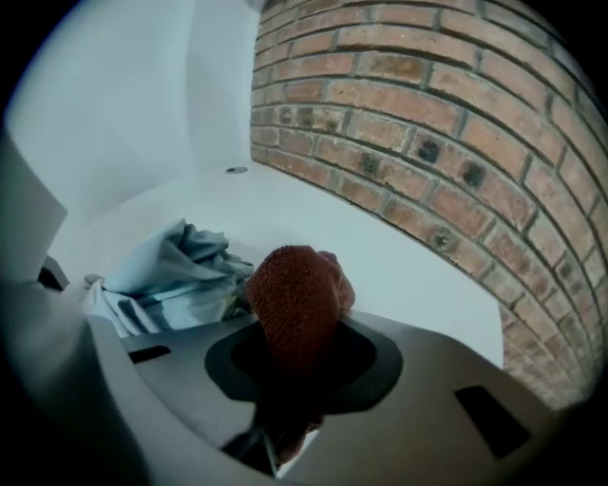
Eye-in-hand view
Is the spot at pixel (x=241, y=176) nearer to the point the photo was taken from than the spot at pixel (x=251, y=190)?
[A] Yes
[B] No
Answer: [B]
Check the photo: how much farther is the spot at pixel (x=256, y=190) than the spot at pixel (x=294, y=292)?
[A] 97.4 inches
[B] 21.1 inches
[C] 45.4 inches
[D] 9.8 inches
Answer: [D]
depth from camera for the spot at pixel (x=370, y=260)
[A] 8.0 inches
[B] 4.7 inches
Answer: [A]
